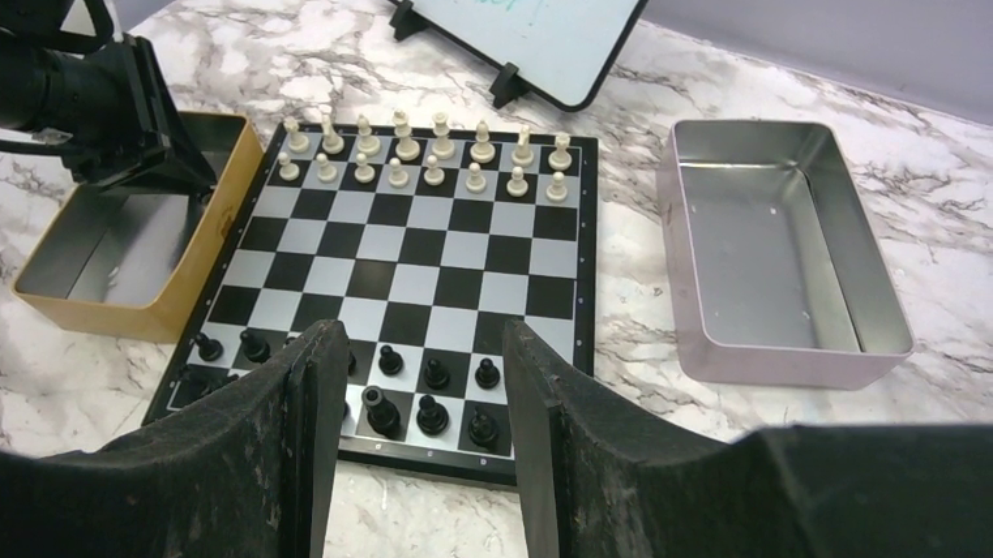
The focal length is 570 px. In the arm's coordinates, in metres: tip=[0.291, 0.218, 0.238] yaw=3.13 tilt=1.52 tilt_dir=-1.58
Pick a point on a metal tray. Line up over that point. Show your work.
Metal tray: pixel (787, 305)
Going straight down, the gripper lands at: (464, 525)
Error right in the image ≈ 0.227 m
Error up in the image ≈ 0.131 m
Image right, in the arm's axes = (cos(yaw), sin(yaw)) = (cos(3.13), sin(3.13)) = (-1.000, 0.012)
Image up, in the arm's axes = (-sin(yaw), cos(yaw)) = (-0.012, -1.000)
Move = error right × image right + error up × image up = 0.227 × (-1.000, 0.012) + 0.131 × (-0.012, -1.000) = (-0.229, -0.128) m
Goal = tip + move = (0.291, 0.218) + (-0.229, -0.128) = (0.062, 0.090) m
Distance to move = √((-0.229)² + (-0.128)²) = 0.262 m
Lined up before moving (within 0.02 m)? 0.262 ≥ 0.02, so no
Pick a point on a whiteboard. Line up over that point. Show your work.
Whiteboard: pixel (538, 3)
Going straight down, the gripper lands at: (464, 525)
Error right in the image ≈ 0.079 m
Error up in the image ≈ 0.391 m
Image right, in the arm's axes = (cos(yaw), sin(yaw)) = (cos(3.13), sin(3.13)) = (-1.000, 0.012)
Image up, in the arm's axes = (-sin(yaw), cos(yaw)) = (-0.012, -1.000)
Move = error right × image right + error up × image up = 0.079 × (-1.000, 0.012) + 0.391 × (-0.012, -1.000) = (-0.084, -0.390) m
Goal = tip + move = (0.291, 0.218) + (-0.084, -0.390) = (0.207, -0.172) m
Distance to move = √((-0.084)² + (-0.390)²) = 0.399 m
Lined up before moving (within 0.02 m)? 0.399 ≥ 0.02, so no
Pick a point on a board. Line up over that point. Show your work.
Board: pixel (422, 262)
Going straight down, the gripper lands at: (464, 525)
Error right in the image ≈ -0.024 m
Error up in the image ≈ 0.172 m
Image right, in the arm's axes = (cos(yaw), sin(yaw)) = (cos(3.13), sin(3.13)) = (-1.000, 0.012)
Image up, in the arm's axes = (-sin(yaw), cos(yaw)) = (-0.012, -1.000)
Move = error right × image right + error up × image up = -0.024 × (-1.000, 0.012) + 0.172 × (-0.012, -1.000) = (0.022, -0.172) m
Goal = tip + move = (0.291, 0.218) + (0.022, -0.172) = (0.313, 0.046) m
Distance to move = √(0.022² + (-0.172)²) = 0.173 m
Lined up before moving (within 0.02 m)? 0.173 ≥ 0.02, so no
